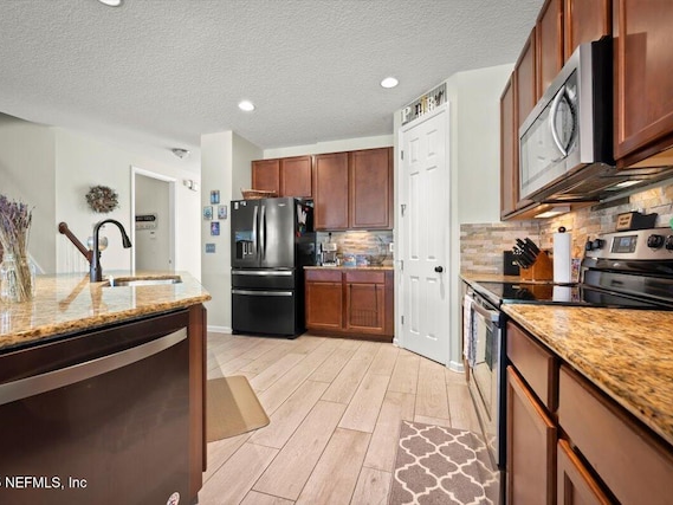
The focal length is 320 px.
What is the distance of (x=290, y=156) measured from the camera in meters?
4.60

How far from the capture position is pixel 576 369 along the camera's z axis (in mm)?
628

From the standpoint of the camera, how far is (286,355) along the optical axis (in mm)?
3262

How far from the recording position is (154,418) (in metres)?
1.01

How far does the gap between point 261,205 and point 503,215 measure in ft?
8.71

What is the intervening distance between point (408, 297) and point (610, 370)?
112 inches

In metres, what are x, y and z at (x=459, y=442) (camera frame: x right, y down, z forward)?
(0.67, 1.04, 1.76)

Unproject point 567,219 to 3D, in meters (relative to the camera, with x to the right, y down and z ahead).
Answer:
(1.58, -0.23, 2.21)

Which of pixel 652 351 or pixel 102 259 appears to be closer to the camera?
pixel 652 351

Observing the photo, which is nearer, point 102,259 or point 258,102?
point 258,102

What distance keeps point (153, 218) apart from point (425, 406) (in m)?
5.96

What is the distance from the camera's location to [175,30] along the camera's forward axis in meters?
2.21

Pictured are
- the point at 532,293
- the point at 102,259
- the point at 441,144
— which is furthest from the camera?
the point at 102,259

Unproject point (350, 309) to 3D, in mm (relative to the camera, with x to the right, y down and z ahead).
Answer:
(167, 679, 3827)

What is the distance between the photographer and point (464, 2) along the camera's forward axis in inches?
78.0

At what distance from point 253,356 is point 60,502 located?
2546mm

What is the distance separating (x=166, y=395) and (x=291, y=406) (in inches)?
50.4

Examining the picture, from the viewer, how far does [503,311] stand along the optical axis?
129cm

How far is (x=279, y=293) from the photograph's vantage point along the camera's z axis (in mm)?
3896

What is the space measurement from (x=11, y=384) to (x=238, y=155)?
157 inches

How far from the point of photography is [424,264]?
10.2ft

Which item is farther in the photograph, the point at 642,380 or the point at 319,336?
the point at 319,336

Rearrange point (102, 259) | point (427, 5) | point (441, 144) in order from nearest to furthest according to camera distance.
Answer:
point (427, 5), point (441, 144), point (102, 259)
